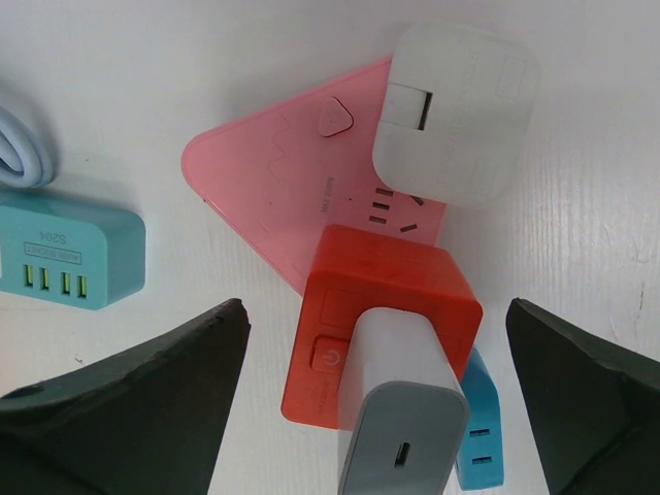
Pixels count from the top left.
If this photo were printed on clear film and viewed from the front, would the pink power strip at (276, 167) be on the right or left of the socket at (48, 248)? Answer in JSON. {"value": "right"}
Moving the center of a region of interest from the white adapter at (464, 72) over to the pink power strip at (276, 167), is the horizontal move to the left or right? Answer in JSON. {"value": "left"}
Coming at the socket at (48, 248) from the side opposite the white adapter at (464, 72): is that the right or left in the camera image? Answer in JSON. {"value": "left"}
